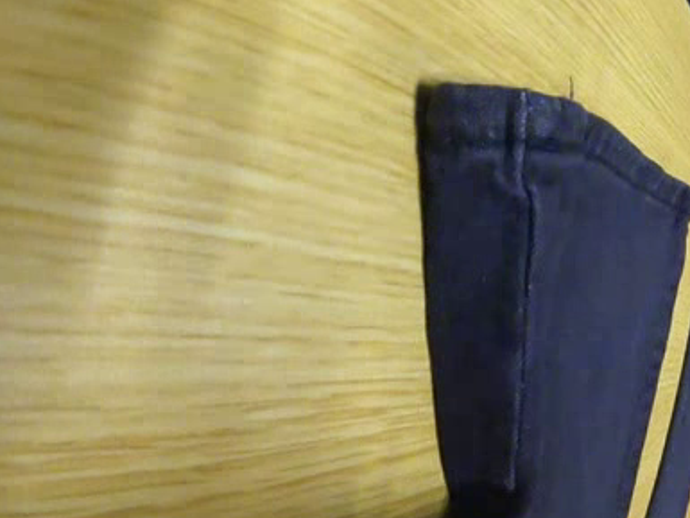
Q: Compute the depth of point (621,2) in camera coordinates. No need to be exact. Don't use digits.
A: Seventeen centimetres.
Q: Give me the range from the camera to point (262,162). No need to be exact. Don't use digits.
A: Eight centimetres.
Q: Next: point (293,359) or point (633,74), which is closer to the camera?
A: Point (293,359).
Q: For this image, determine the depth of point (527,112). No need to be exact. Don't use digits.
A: Eleven centimetres.
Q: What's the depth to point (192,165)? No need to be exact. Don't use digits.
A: Eight centimetres.
